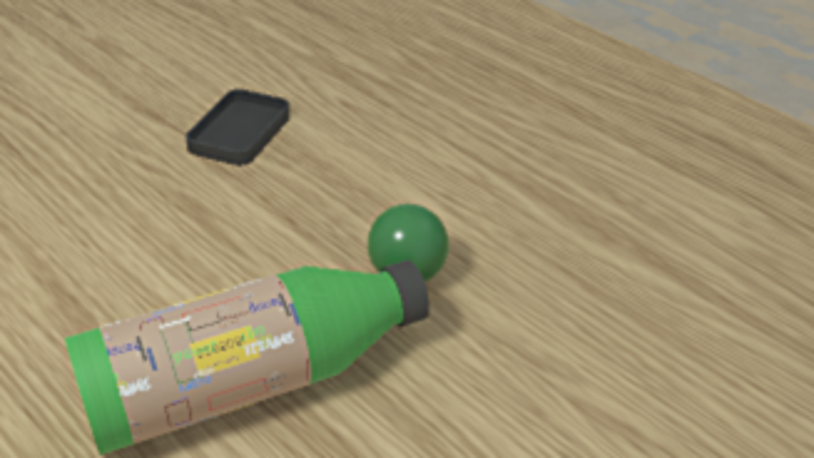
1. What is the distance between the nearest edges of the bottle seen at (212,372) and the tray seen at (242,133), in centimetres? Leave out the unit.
14
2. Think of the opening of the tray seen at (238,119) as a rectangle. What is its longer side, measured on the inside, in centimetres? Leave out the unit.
6
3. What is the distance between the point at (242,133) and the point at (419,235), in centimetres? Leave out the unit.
18
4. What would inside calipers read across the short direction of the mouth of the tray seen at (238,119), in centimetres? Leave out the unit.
4
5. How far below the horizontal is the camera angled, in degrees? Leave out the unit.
40
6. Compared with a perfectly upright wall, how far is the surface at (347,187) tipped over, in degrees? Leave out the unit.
90
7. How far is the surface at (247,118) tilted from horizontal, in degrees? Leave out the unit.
1
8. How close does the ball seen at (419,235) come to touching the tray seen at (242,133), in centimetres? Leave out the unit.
12
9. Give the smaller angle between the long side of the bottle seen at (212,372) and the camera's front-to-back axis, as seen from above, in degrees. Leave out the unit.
65
